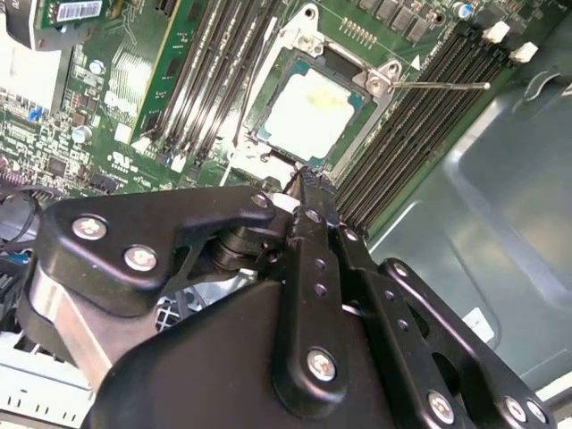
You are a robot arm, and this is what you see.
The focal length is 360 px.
**Next, the distance between pixel (79,116) and pixel (286,210). [cm]**
16.2

**distance camera pixel (79,116)
[cm]**
21.4

**What's the depth to pixel (356,274) (cm)?**
10.2

